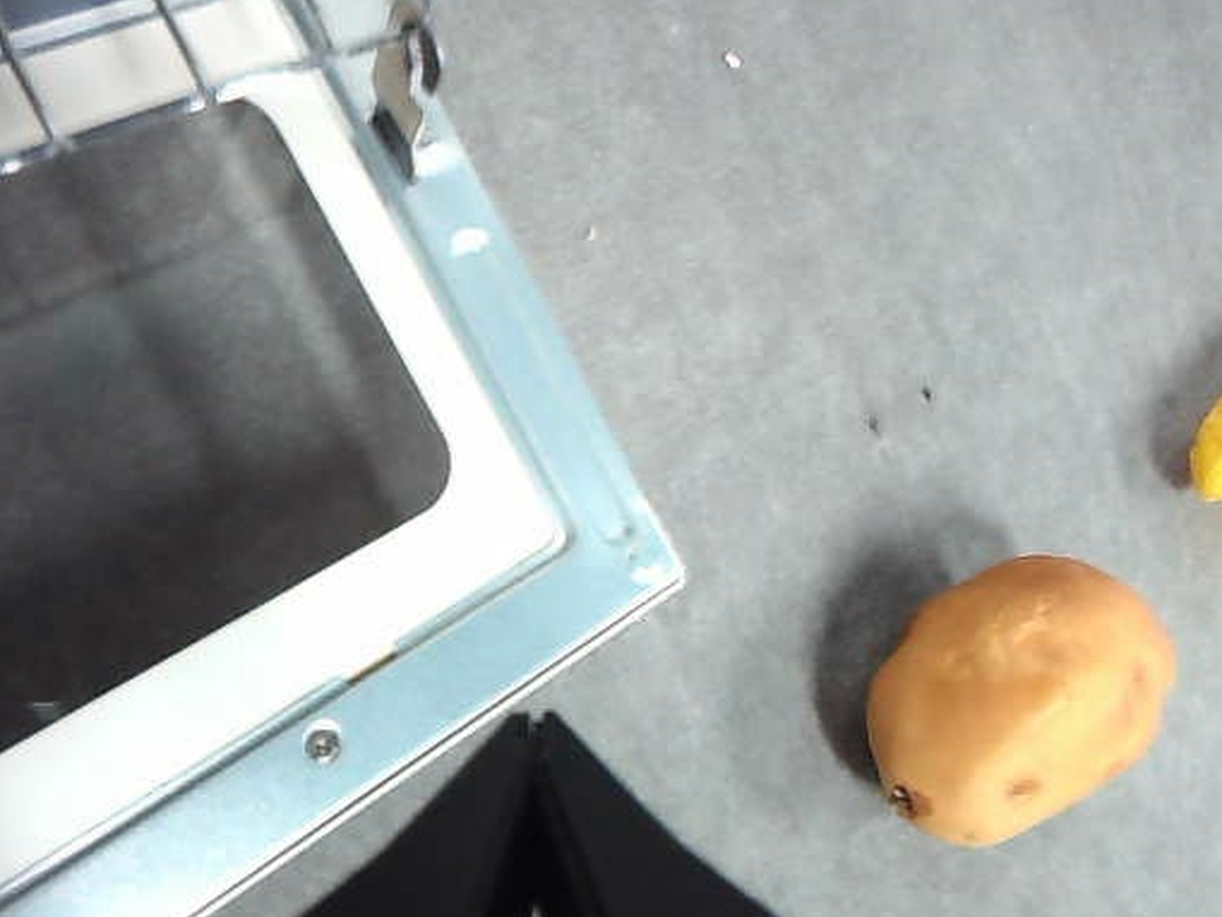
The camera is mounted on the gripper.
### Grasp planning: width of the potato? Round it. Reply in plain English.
Width-wise, the potato comes in at 8 cm.

